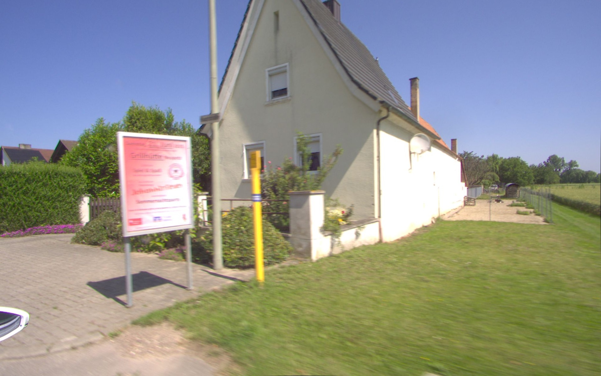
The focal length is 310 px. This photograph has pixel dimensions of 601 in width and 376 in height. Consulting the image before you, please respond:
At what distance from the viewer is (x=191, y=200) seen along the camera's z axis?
4438 mm

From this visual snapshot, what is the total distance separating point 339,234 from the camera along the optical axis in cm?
724

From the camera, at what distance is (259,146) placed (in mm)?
12464

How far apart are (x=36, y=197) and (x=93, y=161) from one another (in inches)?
155

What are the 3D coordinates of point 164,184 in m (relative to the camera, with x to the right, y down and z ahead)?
(-1.87, -0.12, 4.22)

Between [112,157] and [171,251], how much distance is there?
10.5 m

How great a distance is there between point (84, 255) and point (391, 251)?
7445mm

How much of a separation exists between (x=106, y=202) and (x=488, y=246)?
14795 millimetres

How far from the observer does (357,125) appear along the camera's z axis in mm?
10094

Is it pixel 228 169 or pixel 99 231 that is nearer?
pixel 99 231

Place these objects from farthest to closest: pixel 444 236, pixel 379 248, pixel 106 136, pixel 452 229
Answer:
pixel 106 136 > pixel 452 229 > pixel 444 236 > pixel 379 248

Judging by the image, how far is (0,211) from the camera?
409 inches

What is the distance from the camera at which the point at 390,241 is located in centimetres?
1060

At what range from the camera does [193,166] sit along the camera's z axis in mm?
4594

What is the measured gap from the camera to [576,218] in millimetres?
18725

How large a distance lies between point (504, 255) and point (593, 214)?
19989mm

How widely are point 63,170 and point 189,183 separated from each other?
1065 centimetres

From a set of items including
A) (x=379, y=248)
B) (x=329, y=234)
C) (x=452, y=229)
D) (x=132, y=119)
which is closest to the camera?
(x=329, y=234)

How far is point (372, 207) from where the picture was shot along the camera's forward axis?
9.94 m

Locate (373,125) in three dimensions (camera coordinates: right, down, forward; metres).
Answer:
(2.32, -2.08, 9.78)

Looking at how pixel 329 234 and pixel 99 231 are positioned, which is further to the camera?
pixel 99 231

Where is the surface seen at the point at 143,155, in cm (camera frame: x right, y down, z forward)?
(-204, -47, 398)

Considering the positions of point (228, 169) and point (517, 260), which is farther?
point (228, 169)
